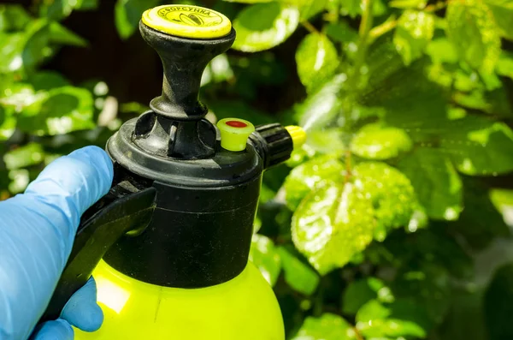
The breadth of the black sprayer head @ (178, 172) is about 8cm.
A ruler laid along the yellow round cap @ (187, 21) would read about 4cm.
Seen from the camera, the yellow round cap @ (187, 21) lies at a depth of 46cm.
